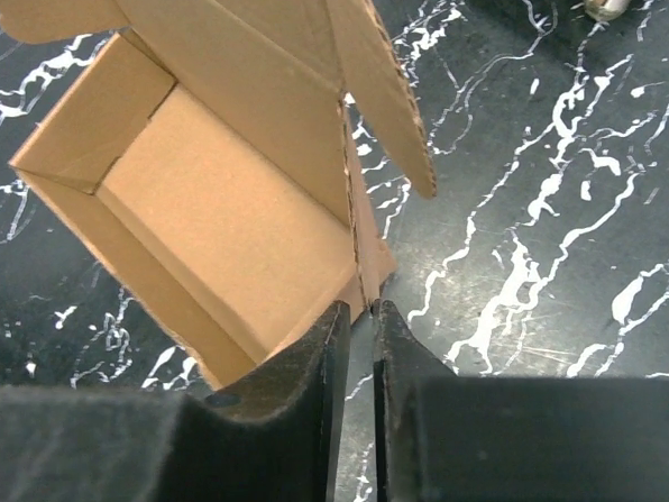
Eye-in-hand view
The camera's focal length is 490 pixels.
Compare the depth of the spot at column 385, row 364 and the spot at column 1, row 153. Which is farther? The spot at column 1, row 153, I'd say.
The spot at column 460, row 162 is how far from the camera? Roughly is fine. Maybe 277 millimeters.
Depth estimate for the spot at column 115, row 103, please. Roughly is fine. Looks like 285 millimeters.
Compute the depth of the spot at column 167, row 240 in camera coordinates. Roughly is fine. I'd estimate 299 millimeters.
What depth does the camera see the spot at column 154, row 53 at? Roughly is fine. Roughly 266 millimeters from the viewpoint.
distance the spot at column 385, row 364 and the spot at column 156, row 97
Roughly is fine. I get 267 millimeters.
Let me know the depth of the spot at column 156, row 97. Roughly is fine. 303 millimeters, roughly.
